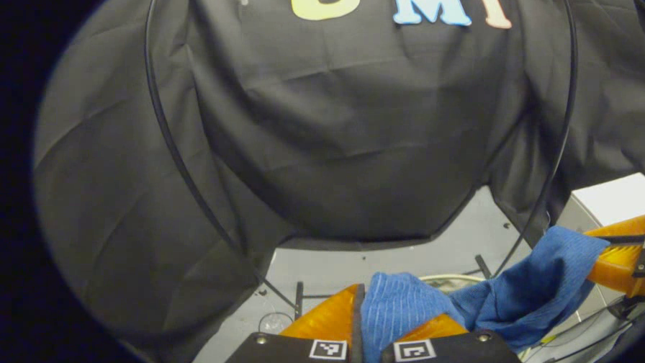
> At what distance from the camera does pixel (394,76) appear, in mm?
732
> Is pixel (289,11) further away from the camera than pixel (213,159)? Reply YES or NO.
NO.
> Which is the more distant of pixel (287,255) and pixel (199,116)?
pixel (287,255)
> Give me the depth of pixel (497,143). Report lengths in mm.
947
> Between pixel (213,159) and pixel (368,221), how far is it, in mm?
768
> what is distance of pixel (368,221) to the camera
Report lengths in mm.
1047
